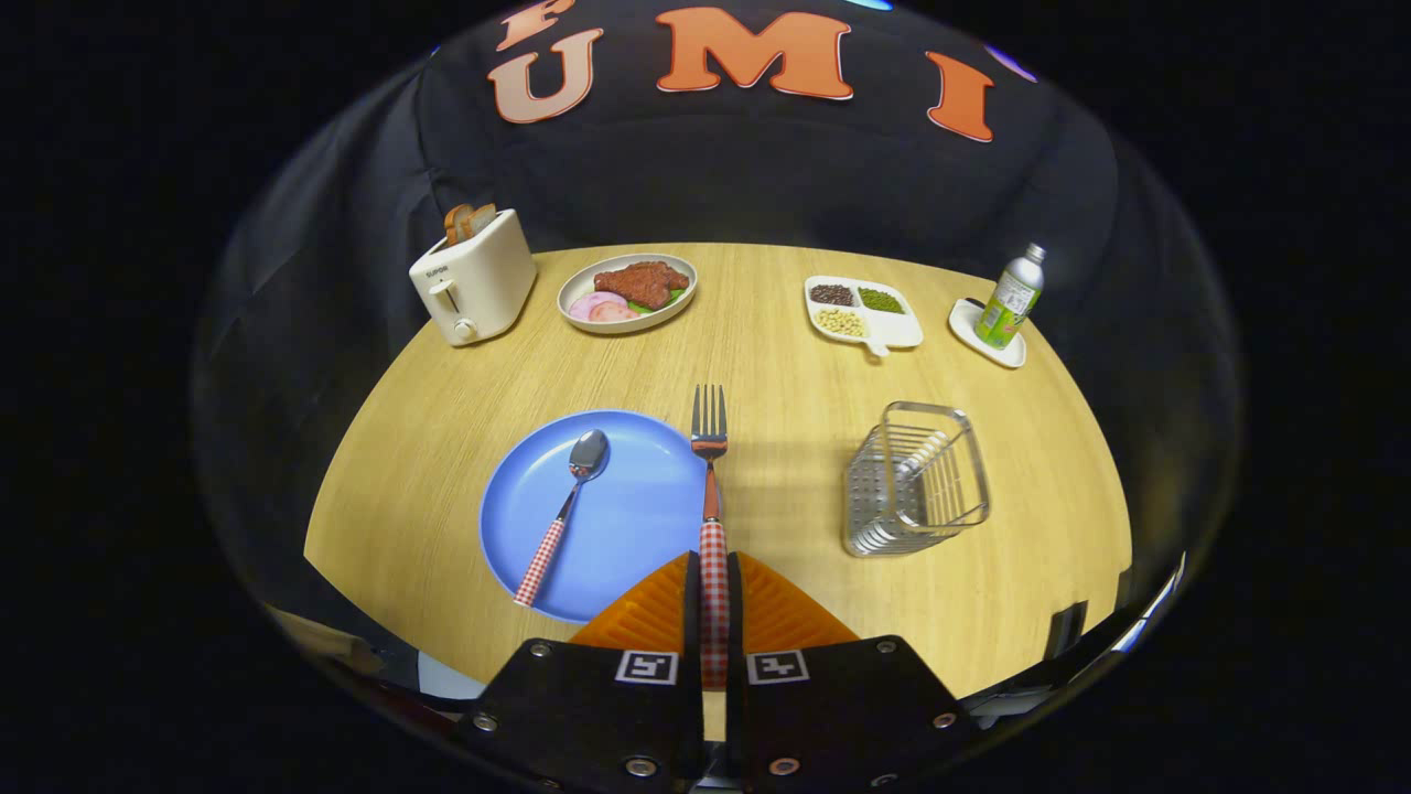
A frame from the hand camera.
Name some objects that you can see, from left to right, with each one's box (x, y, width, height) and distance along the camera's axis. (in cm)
- white toaster: [409, 210, 128, 136], 35.9 cm
- blue plate: [480, 410, 226, 213], 27.8 cm
- spoon with checkered handle: [513, 429, 95, 178], 29.7 cm
- white divided plate: [558, 254, 140, 80], 48.1 cm
- brown cooked meat: [594, 268, 76, 43], 45.3 cm
- white divided plate: [804, 276, 120, 80], 40.4 cm
- white divided plate: [949, 299, 77, 69], 44.0 cm

